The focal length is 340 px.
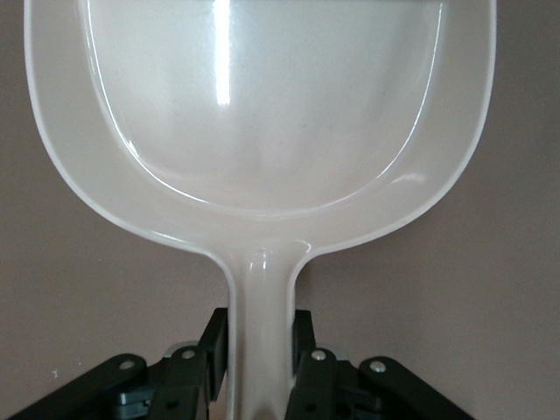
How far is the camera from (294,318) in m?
0.150

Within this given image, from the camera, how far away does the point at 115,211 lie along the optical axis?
15.3cm

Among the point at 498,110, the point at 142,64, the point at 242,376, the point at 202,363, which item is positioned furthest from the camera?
the point at 498,110

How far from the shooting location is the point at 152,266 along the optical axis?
0.786 ft

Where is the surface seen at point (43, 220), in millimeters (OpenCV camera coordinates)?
(-166, 4, 233)

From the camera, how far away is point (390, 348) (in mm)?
250

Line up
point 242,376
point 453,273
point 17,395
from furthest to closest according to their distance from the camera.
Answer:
point 17,395, point 453,273, point 242,376

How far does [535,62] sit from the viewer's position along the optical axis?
0.208 meters

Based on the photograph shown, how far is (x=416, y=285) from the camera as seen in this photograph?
23.9 cm

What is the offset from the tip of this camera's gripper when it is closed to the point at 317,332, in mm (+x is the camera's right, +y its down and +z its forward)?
(36, 25, 84)

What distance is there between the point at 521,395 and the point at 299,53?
296mm

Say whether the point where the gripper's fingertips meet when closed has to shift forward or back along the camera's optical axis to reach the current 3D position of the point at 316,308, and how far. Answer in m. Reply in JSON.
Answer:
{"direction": "forward", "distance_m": 0.080}

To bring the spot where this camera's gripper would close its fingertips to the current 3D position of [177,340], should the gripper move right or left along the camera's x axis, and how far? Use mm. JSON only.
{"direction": "left", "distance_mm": 68}

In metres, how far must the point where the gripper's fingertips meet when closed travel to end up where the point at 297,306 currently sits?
0.082

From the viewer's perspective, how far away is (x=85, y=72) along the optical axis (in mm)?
176

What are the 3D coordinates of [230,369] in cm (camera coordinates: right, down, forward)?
(-2.1, 6.3, 13.7)

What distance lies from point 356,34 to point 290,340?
6.38 inches

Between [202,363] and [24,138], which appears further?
[24,138]

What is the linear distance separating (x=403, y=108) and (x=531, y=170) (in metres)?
0.104

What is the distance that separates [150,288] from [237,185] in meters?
0.111

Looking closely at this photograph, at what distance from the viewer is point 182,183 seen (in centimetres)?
18.9

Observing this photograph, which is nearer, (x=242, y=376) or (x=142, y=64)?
(x=242, y=376)

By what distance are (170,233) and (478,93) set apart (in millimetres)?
169

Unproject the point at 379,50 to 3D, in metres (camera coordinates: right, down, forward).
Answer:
(0.053, -0.091, 0.187)

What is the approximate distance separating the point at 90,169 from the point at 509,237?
26.1cm

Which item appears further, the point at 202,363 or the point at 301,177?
the point at 301,177

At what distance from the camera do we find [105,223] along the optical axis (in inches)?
9.19
